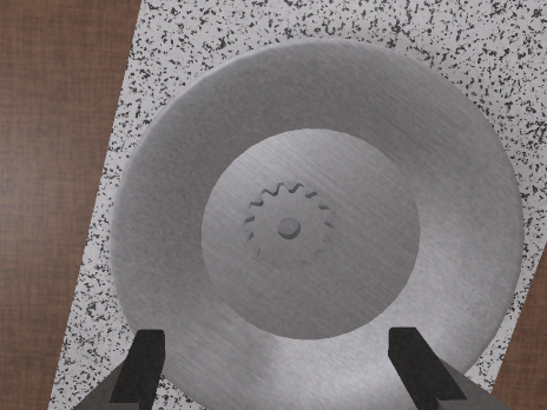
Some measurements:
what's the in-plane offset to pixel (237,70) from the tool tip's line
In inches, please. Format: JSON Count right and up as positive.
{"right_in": -0.5, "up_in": 3.2}
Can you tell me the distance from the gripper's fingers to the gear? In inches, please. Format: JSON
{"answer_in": 4.1}
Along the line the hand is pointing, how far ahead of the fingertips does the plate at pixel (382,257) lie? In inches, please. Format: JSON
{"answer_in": 4.4}
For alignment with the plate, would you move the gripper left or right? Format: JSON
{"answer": "right"}
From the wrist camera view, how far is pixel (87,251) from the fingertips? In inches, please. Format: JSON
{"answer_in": 5.8}
